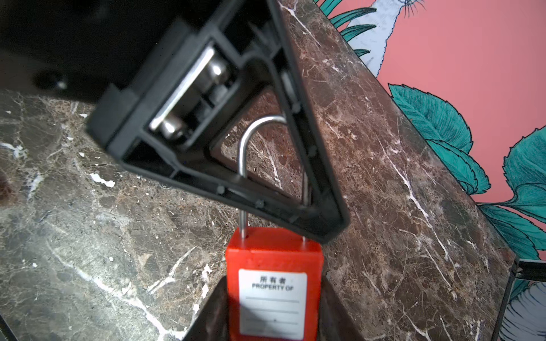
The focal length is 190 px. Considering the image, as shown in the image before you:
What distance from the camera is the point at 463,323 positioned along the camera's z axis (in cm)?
36.2

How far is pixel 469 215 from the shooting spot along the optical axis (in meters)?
0.44

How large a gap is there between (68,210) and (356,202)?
0.43 meters

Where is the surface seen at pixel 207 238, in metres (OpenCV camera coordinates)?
(-0.090, 0.082, 0.272)

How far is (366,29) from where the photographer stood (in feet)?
1.52

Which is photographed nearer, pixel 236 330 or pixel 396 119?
pixel 236 330

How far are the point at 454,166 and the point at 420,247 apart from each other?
0.26 metres

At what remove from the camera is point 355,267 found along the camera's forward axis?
0.33 metres

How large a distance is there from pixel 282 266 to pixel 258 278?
0.033 ft

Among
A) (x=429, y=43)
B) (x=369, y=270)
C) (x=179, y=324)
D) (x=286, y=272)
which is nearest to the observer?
(x=286, y=272)

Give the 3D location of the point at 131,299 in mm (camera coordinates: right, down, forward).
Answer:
(-169, 139, 231)

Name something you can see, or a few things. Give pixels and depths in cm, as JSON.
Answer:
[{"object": "red padlock", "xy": [273, 266], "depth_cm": 7.2}]

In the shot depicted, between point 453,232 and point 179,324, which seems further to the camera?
point 453,232

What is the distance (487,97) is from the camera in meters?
0.38

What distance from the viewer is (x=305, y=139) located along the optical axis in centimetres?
6.4

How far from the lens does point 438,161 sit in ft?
1.51

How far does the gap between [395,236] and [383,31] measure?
43.0cm

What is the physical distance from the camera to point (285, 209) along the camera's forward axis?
7.1cm
